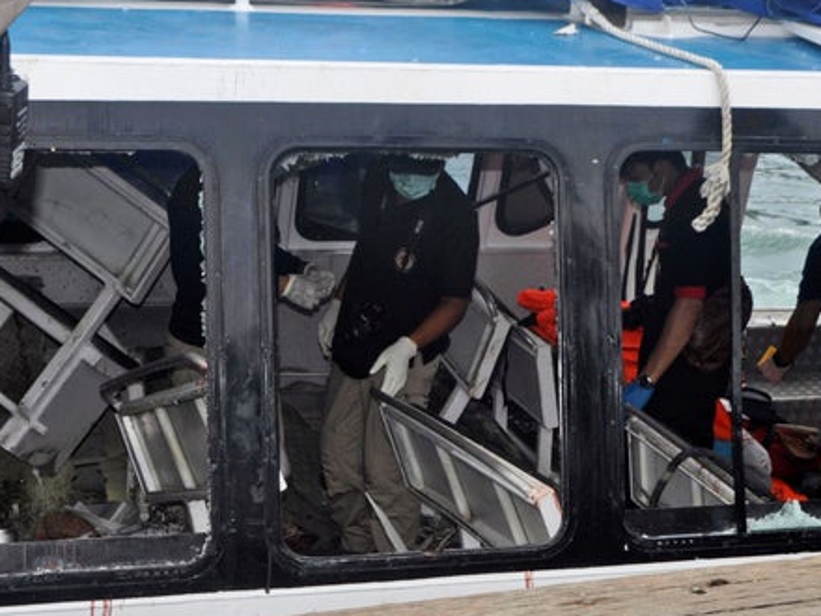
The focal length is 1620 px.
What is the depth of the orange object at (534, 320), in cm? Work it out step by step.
Opposite edges: (548, 288), (548, 344)
True size ≈ 23.5 cm
Size in pixels = 344 - 288 = 56 px
Distance from the camera = focal length * true size / size in pixels = 1620 * 23.5 / 56 = 679.8 cm
